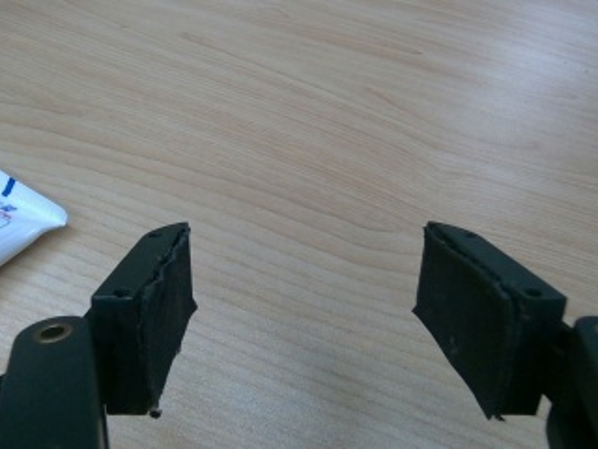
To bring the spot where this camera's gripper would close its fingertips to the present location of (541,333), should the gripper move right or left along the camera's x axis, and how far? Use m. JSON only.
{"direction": "right", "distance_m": 0.040}

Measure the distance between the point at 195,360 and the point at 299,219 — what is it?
7.1cm

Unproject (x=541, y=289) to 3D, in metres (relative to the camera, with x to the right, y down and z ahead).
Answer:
(0.042, 0.011, 0.073)

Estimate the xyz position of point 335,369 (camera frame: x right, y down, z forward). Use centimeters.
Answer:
(1.2, 4.8, 13.6)

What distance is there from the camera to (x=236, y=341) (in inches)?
5.36

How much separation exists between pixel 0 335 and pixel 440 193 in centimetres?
18.3

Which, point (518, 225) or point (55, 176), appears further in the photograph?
point (518, 225)

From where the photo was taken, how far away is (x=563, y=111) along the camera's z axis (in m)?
0.249

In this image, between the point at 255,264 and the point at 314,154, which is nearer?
the point at 255,264

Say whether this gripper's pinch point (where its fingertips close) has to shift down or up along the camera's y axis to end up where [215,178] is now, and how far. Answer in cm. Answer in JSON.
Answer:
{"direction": "up", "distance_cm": 2.9}

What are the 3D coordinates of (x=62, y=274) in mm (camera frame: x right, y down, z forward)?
(-85, 18, 140)

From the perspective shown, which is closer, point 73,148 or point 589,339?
point 589,339

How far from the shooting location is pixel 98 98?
7.76 inches

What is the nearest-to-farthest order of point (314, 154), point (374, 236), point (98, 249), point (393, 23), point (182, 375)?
1. point (182, 375)
2. point (98, 249)
3. point (374, 236)
4. point (314, 154)
5. point (393, 23)

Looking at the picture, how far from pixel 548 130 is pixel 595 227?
2.67 inches

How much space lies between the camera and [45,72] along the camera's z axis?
0.203m

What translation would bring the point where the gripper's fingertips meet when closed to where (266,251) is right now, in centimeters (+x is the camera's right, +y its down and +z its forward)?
(-1.4, 0.2, 4.7)

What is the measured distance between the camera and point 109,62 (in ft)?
0.705

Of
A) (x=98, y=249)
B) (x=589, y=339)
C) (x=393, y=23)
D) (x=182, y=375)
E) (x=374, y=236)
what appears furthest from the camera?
(x=393, y=23)

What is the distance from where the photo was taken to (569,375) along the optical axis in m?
0.068

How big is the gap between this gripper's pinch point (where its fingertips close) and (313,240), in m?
0.054

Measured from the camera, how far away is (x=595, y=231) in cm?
19.4

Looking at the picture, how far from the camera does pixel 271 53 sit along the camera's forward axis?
0.243 m

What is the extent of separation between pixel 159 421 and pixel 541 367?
0.101 meters

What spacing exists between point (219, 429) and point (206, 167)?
108 millimetres

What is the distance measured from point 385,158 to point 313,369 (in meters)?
0.111

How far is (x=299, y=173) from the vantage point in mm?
187
